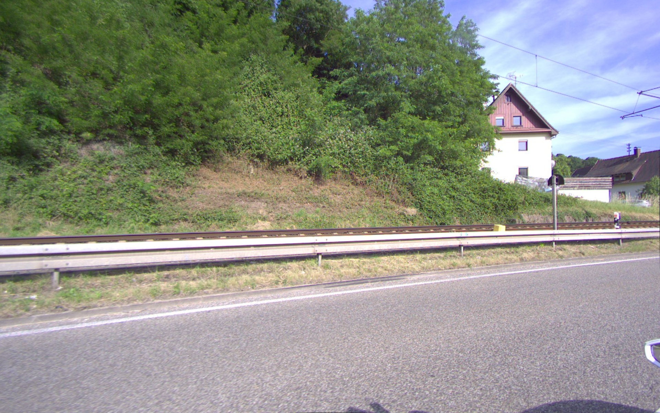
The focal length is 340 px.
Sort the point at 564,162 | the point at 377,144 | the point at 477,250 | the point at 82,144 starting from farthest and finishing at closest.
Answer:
1. the point at 564,162
2. the point at 377,144
3. the point at 82,144
4. the point at 477,250

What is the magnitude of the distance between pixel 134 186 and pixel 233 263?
8660 mm

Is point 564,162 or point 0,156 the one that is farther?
point 564,162

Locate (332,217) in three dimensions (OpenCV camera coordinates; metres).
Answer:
(0.02, 0.38, 15.16)

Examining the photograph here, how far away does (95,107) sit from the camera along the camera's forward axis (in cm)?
1228

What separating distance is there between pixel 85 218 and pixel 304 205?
8.09 metres

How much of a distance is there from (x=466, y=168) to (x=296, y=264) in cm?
1843

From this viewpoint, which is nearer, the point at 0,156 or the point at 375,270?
the point at 375,270

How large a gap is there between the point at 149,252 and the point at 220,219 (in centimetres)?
819

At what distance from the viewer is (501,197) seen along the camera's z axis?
20.1 metres

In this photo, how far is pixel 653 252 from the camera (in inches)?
439

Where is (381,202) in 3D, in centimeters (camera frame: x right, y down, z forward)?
(256, -32, 1770)

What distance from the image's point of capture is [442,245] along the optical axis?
8676mm

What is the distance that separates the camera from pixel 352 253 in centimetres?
725

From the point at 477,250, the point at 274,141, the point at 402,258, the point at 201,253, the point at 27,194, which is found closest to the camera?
the point at 201,253

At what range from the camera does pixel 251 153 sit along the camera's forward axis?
1768 centimetres

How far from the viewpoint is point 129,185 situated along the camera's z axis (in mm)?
12237

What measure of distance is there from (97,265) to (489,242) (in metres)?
9.01

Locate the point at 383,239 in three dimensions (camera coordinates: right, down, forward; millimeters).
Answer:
(1090, 629, 7271)

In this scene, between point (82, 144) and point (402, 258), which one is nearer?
point (402, 258)

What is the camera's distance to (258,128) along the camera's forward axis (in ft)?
59.2

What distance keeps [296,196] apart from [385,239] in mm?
9199

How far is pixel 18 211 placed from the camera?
10200 mm
